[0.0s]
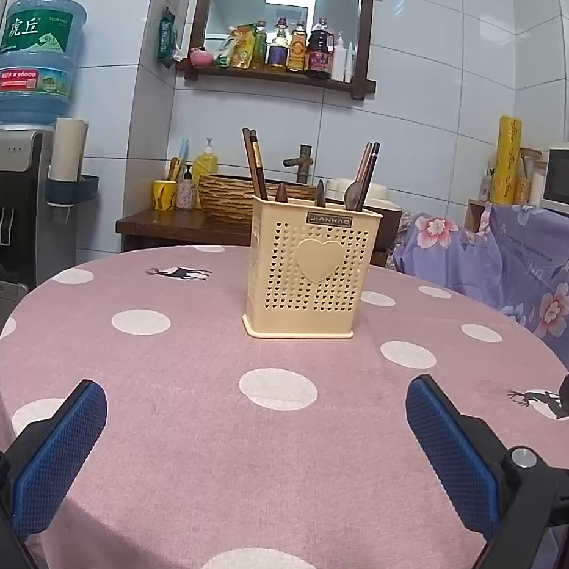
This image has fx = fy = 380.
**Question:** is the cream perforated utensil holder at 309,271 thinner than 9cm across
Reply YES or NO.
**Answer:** NO.

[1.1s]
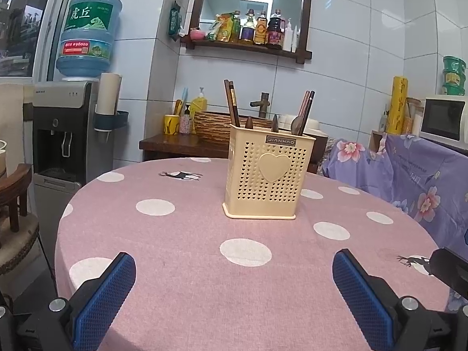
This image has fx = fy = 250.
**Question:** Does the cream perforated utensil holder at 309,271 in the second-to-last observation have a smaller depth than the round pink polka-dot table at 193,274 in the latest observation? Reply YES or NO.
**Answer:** NO.

